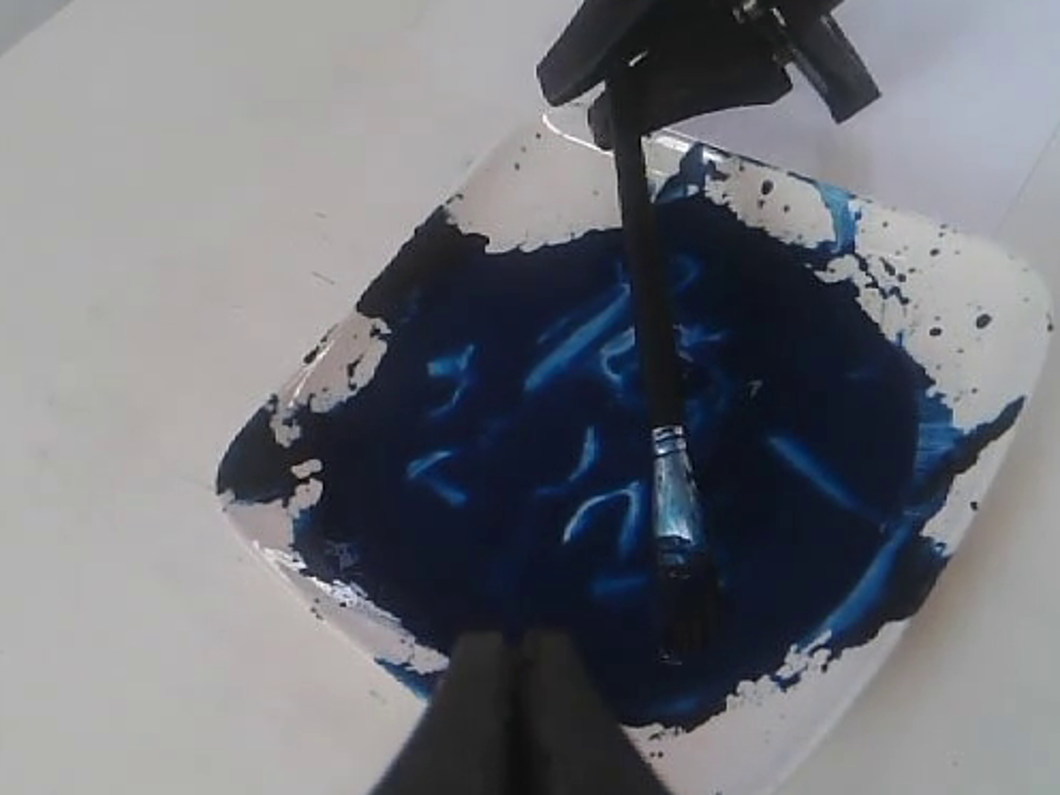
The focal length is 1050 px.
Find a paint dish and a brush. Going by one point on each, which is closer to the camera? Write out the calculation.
Paint dish: at (443, 477), depth ≈ 38.7 cm
Brush: at (684, 571), depth ≈ 34.2 cm
Compare the depths: 34.2 < 38.7
Closer to the camera: brush
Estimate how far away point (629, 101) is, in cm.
39.0
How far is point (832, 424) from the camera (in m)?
0.36
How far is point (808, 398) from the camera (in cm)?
36.6
